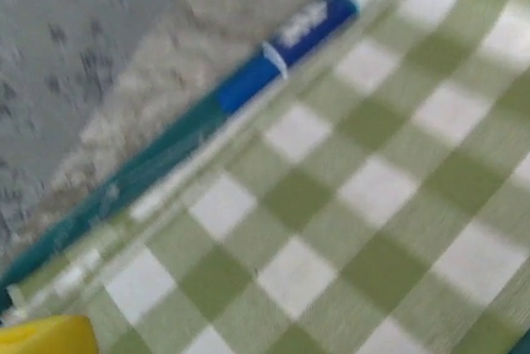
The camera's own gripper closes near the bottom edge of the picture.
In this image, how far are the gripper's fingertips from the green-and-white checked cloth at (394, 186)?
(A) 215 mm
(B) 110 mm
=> (B) 110 mm
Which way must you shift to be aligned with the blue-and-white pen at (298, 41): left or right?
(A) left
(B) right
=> (A) left
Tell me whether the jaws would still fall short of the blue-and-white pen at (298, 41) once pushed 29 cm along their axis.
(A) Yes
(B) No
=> (B) No
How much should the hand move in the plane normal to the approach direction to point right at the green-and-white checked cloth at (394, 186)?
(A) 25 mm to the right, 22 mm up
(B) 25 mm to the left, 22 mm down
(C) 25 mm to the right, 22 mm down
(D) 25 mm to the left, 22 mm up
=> (C) 25 mm to the right, 22 mm down
